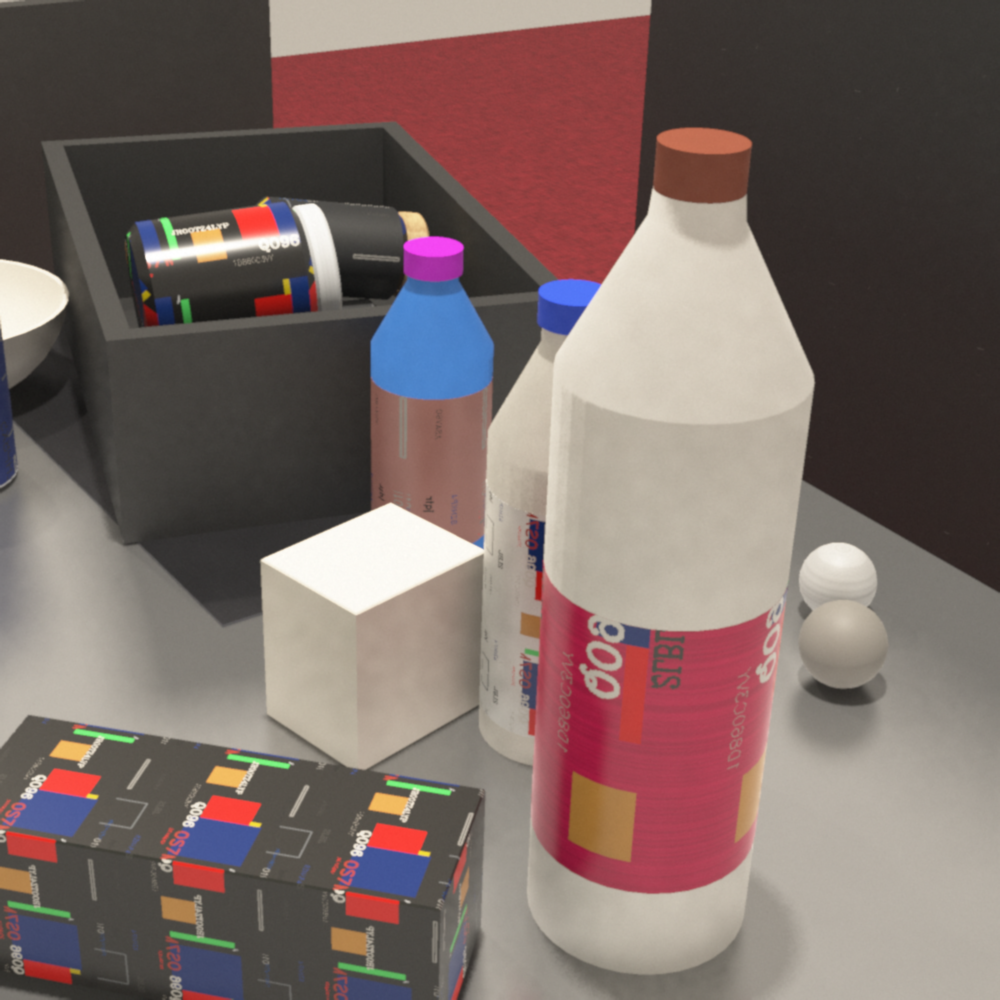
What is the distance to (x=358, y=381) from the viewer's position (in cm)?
90.6

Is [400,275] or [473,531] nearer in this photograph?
[473,531]

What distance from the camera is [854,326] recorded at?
4.385 feet

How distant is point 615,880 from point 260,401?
0.384 m

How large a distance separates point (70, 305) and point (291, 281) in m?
0.202

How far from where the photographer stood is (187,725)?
76.1cm

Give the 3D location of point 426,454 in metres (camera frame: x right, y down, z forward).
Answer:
(-0.038, -0.024, 0.850)

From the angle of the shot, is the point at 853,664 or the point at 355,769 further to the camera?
the point at 853,664

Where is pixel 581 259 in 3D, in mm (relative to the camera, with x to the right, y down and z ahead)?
(202, -596, 4078)

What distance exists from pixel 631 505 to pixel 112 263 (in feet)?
2.510

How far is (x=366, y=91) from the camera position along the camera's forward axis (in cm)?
547.8

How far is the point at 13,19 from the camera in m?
1.344

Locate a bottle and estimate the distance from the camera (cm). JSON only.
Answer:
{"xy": [665, 577], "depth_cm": 54.7}

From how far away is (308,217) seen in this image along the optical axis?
3.209 ft

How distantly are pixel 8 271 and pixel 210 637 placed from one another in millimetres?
416

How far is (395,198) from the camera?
1.218 metres

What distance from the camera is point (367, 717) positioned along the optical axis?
2.370ft

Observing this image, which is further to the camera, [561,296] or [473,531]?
[473,531]
